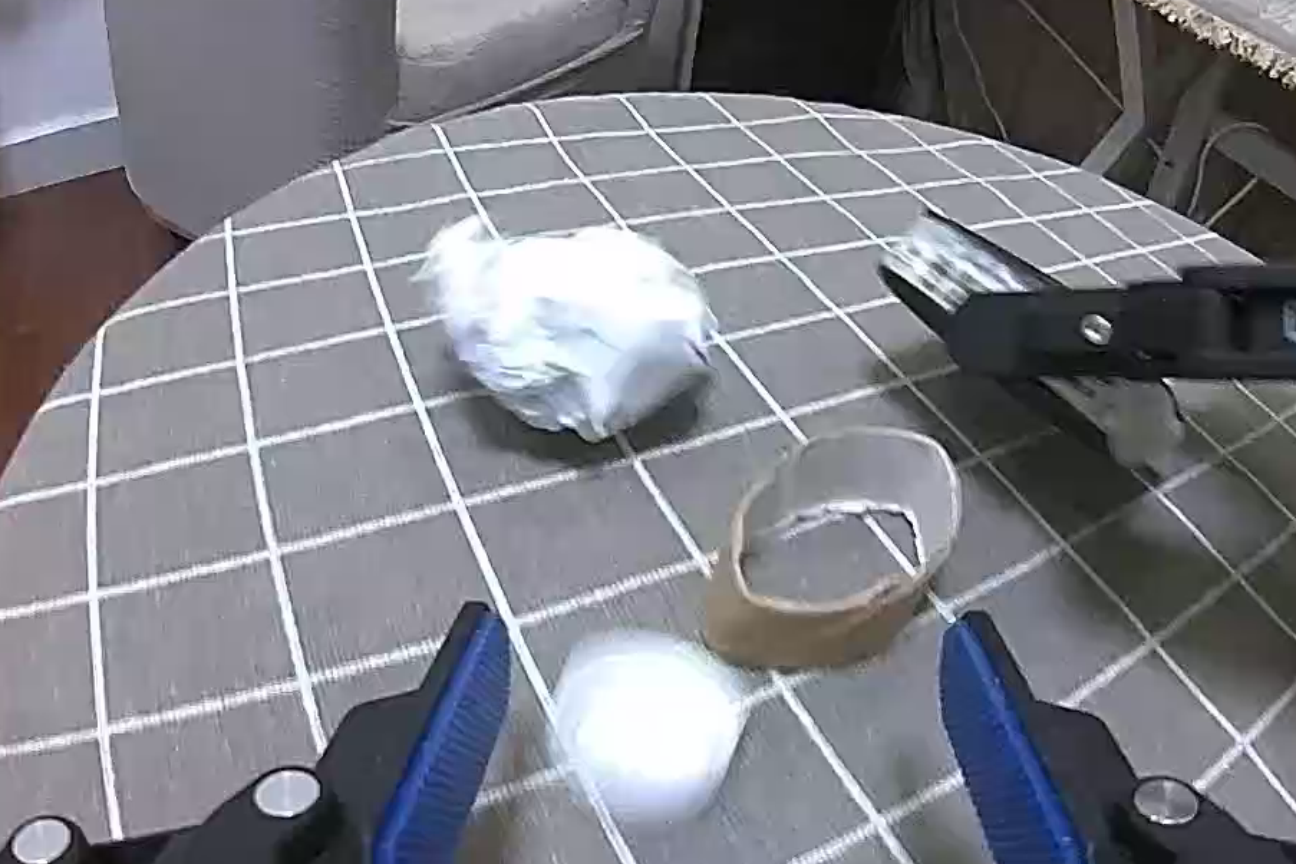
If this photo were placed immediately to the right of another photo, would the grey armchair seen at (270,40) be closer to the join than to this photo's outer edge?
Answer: yes
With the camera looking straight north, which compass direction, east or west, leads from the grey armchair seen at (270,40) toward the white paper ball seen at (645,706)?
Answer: east
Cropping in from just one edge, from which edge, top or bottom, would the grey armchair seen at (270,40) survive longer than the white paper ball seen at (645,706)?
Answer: bottom
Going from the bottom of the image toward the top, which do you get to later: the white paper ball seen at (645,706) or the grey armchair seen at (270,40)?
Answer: the grey armchair
